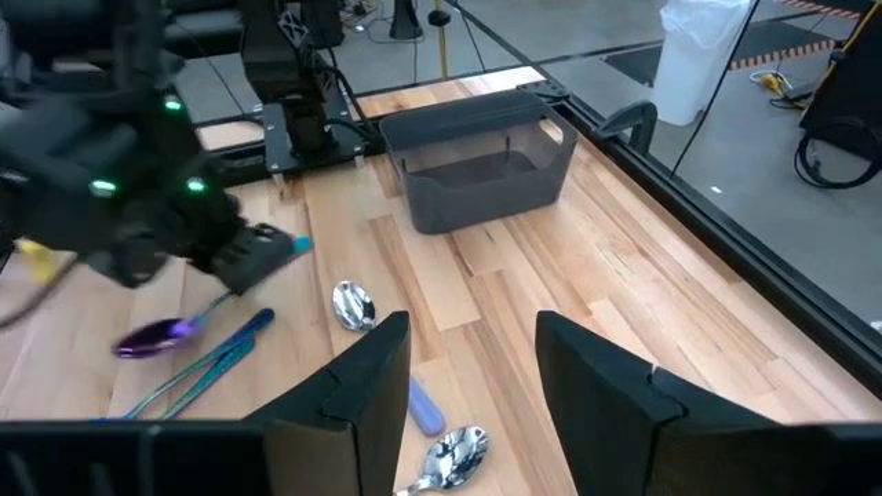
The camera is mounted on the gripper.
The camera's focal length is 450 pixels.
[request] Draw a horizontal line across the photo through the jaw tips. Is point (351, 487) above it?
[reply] No.
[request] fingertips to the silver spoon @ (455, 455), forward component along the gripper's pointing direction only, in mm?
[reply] I'd say 141 millimeters.
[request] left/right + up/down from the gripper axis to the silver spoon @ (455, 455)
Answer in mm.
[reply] Shift 1 millimeter to the right and 183 millimeters down.
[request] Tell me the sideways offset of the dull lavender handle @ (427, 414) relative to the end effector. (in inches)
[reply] From here, 0.7 inches to the left.
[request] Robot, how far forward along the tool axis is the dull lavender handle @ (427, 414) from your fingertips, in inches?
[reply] 7.0 inches or so.
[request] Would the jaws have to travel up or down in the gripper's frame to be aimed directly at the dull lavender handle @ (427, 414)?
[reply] It's down.
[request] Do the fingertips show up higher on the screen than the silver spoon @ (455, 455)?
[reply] Yes.
